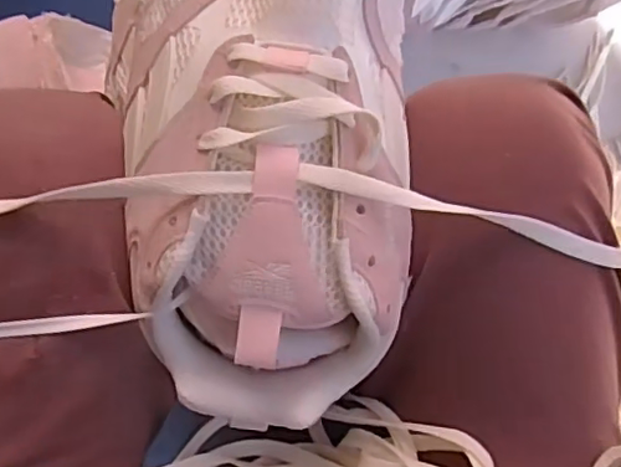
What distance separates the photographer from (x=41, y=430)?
27.0 cm

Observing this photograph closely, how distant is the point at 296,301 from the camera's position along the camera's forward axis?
25.4 cm

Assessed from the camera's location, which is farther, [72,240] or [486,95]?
[486,95]

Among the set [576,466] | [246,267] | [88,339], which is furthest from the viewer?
[576,466]

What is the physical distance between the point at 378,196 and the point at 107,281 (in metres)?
0.110

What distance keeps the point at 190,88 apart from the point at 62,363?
11.9 cm

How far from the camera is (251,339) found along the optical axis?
25.4cm

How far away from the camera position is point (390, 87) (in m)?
0.280

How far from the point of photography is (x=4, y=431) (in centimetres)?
26.7

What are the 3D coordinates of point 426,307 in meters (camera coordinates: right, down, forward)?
(0.047, 0.030, 0.290)

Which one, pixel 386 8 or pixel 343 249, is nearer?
pixel 343 249

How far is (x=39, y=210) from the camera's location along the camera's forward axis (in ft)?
0.844

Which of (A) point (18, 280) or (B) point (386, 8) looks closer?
(A) point (18, 280)

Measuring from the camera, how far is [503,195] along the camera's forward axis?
0.279m

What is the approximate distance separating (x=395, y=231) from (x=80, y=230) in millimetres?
122

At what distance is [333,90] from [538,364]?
0.447 ft

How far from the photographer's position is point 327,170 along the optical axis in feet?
0.820

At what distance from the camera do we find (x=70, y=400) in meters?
0.275

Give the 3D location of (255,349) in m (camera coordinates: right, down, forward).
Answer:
(-0.021, 0.043, 0.255)

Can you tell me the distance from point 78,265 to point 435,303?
14.3 centimetres

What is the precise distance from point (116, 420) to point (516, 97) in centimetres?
21.4

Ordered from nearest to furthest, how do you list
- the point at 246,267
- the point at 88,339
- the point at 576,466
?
1. the point at 246,267
2. the point at 88,339
3. the point at 576,466

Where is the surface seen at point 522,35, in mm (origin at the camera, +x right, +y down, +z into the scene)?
(227, -214, 773)
